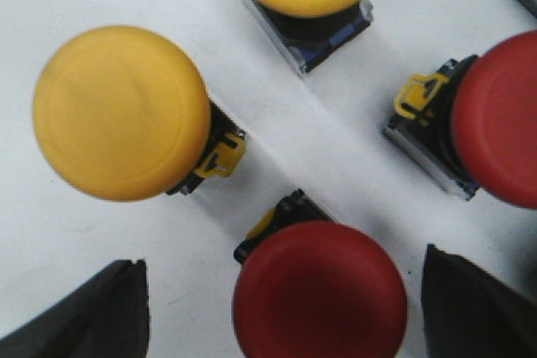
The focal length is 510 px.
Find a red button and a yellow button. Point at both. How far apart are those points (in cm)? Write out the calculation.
Red button: pixel (321, 309), depth ≈ 11.1 cm
Yellow button: pixel (122, 113), depth ≈ 10.9 cm
Difference in the image plane ≈ 6.0 cm
Depth difference = 11.1 - 10.9 = 0.2 cm
Straight-line distance = sqrt(difference in the image plane^2 + depth difference^2) = sqrt(6.0^2 + 0.2^2) = 6.0 cm
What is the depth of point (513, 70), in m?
0.109
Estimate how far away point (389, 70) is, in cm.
18.3
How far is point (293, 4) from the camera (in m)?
0.112
